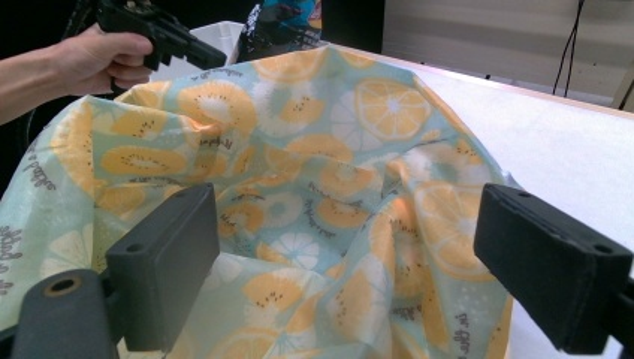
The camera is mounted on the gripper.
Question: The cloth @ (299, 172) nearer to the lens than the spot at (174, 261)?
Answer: no

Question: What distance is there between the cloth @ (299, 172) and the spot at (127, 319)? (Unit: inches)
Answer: 6.3in

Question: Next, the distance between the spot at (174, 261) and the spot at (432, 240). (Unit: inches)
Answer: 4.0in

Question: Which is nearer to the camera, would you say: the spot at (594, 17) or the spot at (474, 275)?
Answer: the spot at (474, 275)

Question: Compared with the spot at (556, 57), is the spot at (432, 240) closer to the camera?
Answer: yes

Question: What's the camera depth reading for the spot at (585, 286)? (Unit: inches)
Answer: 2.5in

